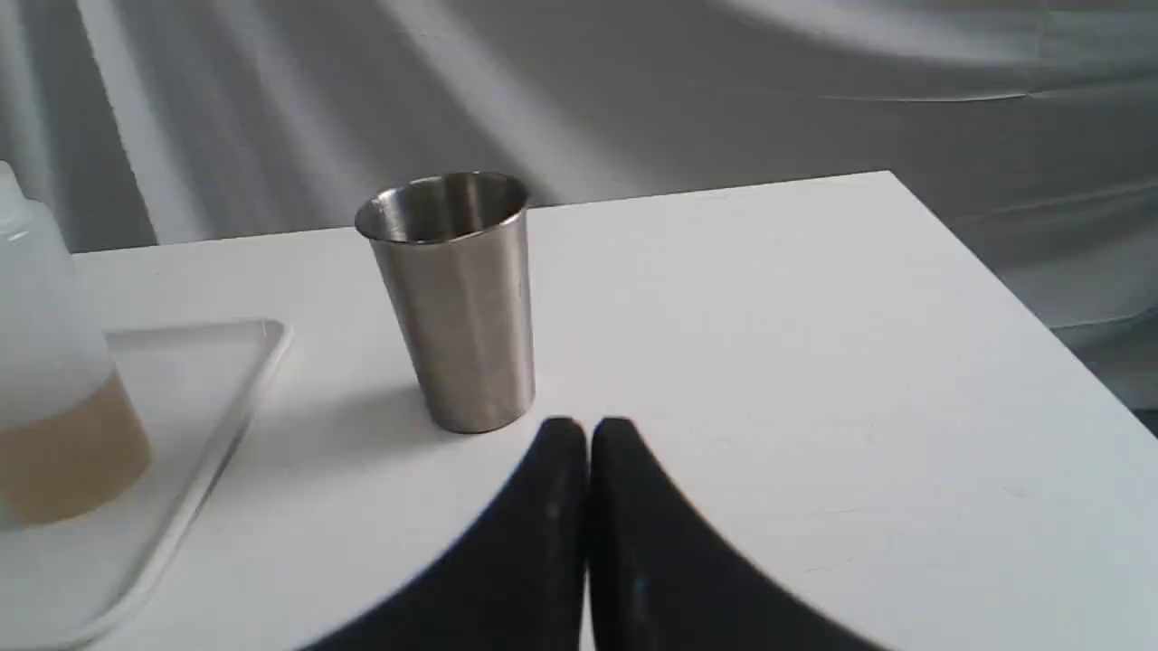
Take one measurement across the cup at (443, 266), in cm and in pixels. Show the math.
True span ~ 13.9 cm
Edges: (440, 175), (449, 430)
Span in pixels = sqrt((449 - 440)**2 + (430 - 175)**2) = 255 px
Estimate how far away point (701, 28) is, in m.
0.93
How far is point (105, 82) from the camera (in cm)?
99.6
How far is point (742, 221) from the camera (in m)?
0.68
